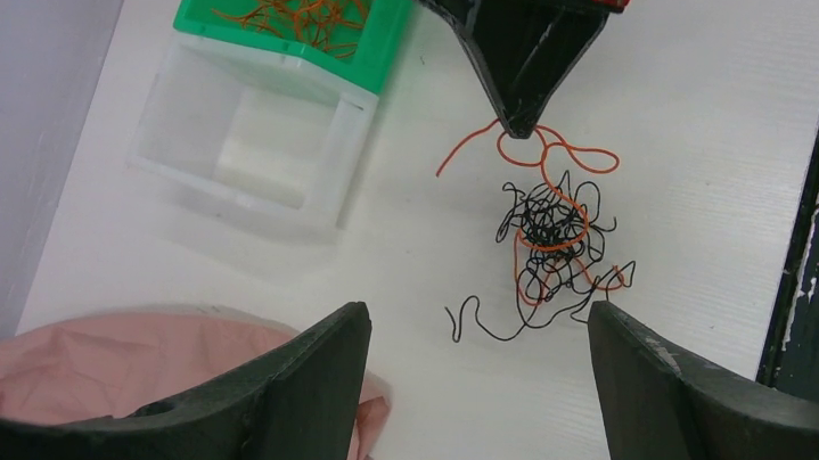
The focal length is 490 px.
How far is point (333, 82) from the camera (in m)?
0.381
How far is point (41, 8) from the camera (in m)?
0.508
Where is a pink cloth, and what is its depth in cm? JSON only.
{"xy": [88, 367], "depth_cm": 46.6}
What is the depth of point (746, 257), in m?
0.333
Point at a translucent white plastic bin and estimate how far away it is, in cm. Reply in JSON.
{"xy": [253, 128], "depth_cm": 47.0}
